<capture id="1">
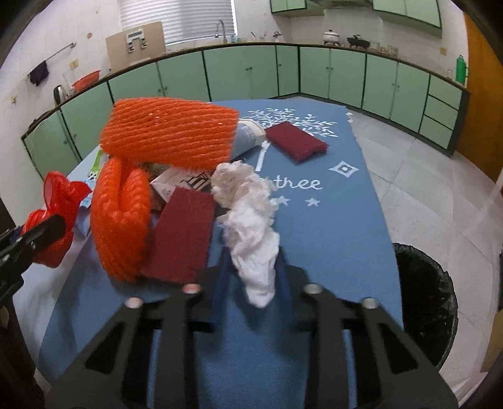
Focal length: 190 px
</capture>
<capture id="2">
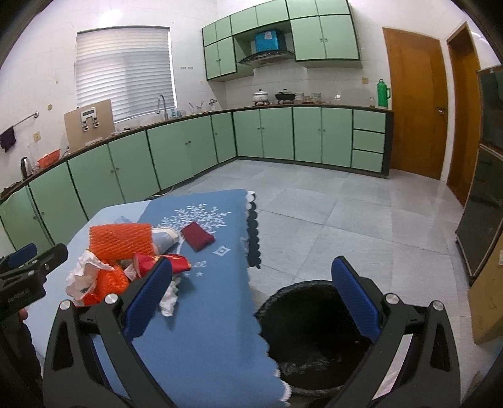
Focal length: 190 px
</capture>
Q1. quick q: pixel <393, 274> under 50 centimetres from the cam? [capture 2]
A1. no

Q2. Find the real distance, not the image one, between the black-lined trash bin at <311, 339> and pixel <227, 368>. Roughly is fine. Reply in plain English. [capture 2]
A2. The distance of the black-lined trash bin at <311, 339> from pixel <227, 368> is about 50 centimetres.

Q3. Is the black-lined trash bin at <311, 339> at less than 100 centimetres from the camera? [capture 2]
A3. yes

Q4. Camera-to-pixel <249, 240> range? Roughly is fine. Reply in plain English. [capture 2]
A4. The depth at pixel <249, 240> is 72 centimetres.

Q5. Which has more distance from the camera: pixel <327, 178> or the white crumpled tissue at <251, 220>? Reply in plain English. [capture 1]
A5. Looking at the white crumpled tissue at <251, 220> and pixel <327, 178>, the one further back is pixel <327, 178>.

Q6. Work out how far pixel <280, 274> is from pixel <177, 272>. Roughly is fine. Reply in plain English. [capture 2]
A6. The Euclidean distance from pixel <280, 274> to pixel <177, 272> measures 74 centimetres.

